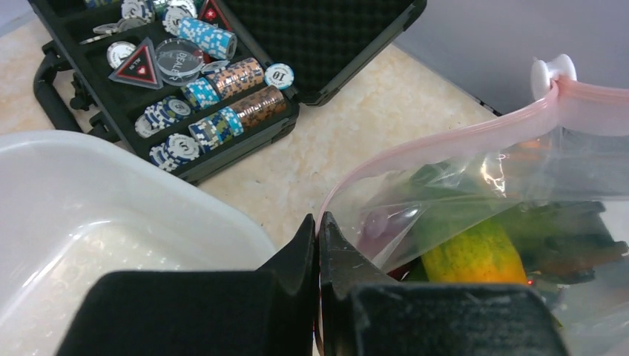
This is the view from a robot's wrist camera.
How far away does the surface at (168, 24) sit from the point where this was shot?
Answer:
The surface at (168, 24) is at a depth of 0.421 metres.
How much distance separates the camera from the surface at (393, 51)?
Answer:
The surface at (393, 51) has a depth from the camera of 0.594 metres.
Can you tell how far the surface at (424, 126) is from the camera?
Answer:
Seen from the camera, the surface at (424, 126) lies at a depth of 0.541 metres.
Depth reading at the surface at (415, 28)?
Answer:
The camera is separated from the surface at (415, 28) by 0.629 metres.
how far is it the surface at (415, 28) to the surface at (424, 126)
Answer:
The surface at (424, 126) lies at a distance from the surface at (415, 28) of about 0.226 metres.
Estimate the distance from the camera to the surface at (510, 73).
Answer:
The distance from the camera to the surface at (510, 73) is 0.591 metres.
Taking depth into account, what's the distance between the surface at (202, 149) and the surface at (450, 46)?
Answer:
The Euclidean distance from the surface at (202, 149) to the surface at (450, 46) measures 0.506 metres.
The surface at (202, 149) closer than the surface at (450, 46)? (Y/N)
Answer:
Y
